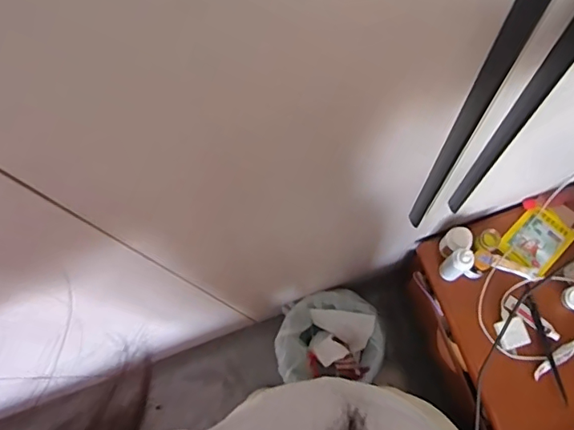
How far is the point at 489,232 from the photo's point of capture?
1046 millimetres

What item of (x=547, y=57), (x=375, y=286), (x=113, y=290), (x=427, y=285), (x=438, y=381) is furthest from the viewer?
(x=375, y=286)

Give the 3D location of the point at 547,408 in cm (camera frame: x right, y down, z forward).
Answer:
(49.7, 37.0, 96.1)

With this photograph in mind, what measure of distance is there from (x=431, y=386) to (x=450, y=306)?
0.566 meters

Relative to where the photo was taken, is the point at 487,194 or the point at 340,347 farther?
the point at 340,347

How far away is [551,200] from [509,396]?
0.416 m

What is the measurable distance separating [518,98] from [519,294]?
2.099 feet

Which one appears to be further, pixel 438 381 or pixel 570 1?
pixel 438 381

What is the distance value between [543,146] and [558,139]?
0.026 meters

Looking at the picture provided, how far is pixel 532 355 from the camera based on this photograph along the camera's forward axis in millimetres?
1009

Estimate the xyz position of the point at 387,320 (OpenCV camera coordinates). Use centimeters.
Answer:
(35.5, 37.2, 182.6)

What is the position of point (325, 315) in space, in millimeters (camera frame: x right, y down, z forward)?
(104, 265, 1389)

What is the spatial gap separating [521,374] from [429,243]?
1.055ft

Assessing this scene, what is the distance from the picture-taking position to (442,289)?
1107 millimetres

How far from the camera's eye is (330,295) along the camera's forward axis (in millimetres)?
1309

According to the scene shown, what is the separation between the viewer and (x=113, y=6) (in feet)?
1.150

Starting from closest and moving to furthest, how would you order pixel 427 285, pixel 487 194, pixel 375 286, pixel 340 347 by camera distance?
1. pixel 487 194
2. pixel 427 285
3. pixel 340 347
4. pixel 375 286

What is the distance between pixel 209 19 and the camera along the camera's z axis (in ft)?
1.262

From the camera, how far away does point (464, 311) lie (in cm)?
107.0

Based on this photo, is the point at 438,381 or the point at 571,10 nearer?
the point at 571,10

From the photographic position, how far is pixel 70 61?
0.359 metres

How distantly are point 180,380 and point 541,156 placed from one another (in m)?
1.137

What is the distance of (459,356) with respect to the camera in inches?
42.32
